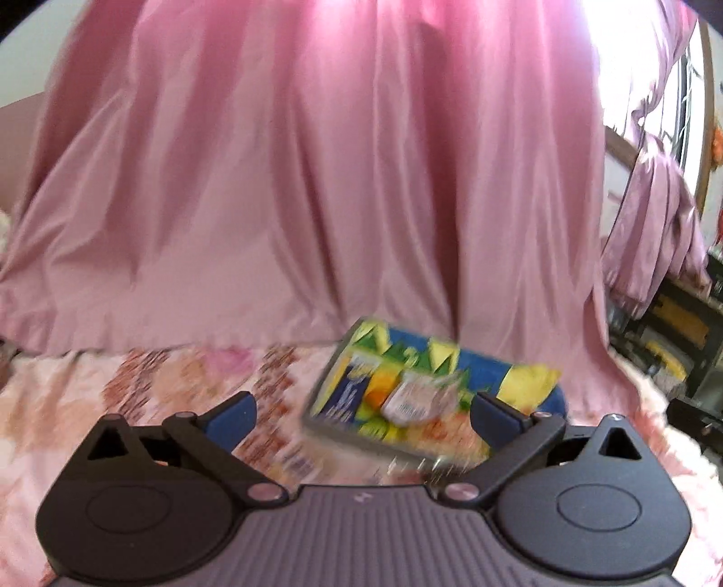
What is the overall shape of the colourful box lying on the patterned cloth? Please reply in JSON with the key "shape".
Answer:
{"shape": "rectangular"}
what depth is point (459, 59) at
Tell me briefly.
Answer:
Close to 0.405 m.
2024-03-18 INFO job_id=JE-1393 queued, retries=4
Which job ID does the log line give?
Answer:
The job ID in the log line is JE-1393.
Please identify which of point (395, 529) and point (566, 194) is nearest the camera. Tell me briefly.
Answer:
Looks like point (395, 529).
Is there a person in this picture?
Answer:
No, nobody is visible.
which is deeper the pink curtain at pixel (294, 180) or the point at pixel (135, 388)
Answer in a sentence.
Answer:
I think the pink curtain.
Need depth of point (284, 170) from the camera. Tell me briefly.
Answer:
Depth: 0.494 m.
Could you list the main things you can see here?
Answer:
Pink curtains, a colourful box, a patterned cloth, a black gripper
